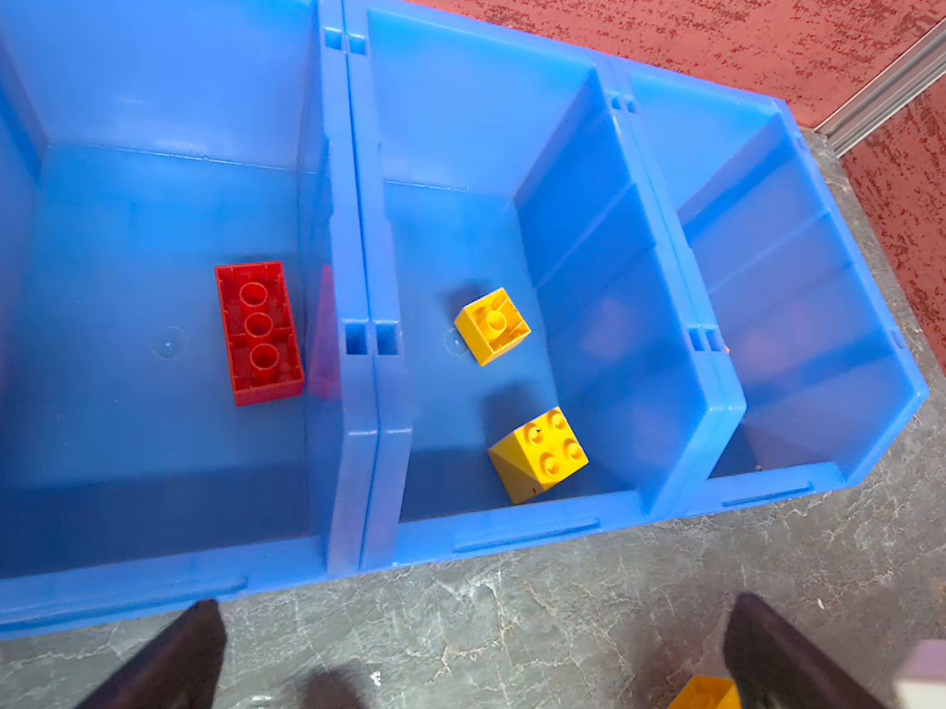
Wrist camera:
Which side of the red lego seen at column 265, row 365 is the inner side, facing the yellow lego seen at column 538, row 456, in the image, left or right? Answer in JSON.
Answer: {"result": "right"}
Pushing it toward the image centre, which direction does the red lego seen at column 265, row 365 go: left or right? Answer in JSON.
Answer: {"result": "right"}
